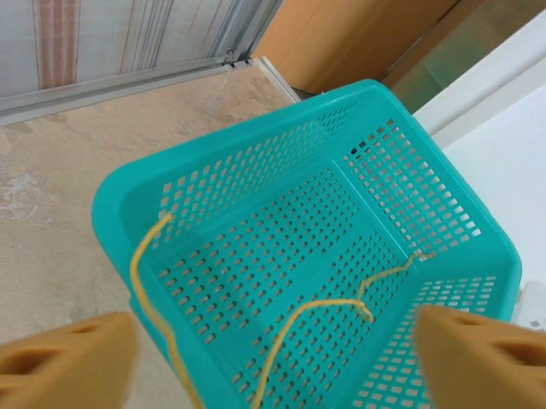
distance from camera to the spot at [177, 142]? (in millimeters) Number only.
332
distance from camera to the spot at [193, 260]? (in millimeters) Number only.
280
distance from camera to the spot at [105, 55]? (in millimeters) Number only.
358
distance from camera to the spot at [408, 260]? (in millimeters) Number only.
409
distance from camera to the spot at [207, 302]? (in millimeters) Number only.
270
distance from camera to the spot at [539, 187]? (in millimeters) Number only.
402
